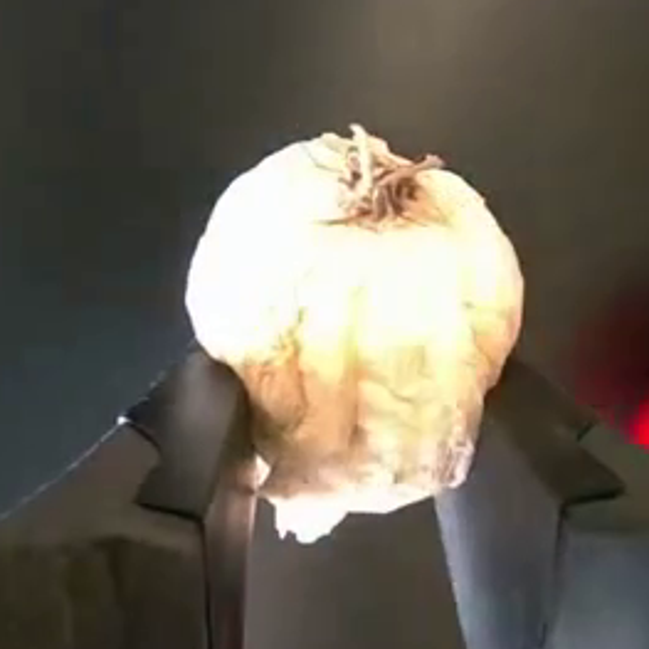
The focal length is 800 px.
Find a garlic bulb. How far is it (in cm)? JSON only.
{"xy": [354, 275], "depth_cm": 8.4}
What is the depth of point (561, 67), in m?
0.158
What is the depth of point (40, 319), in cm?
16.8
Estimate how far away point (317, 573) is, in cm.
17.5
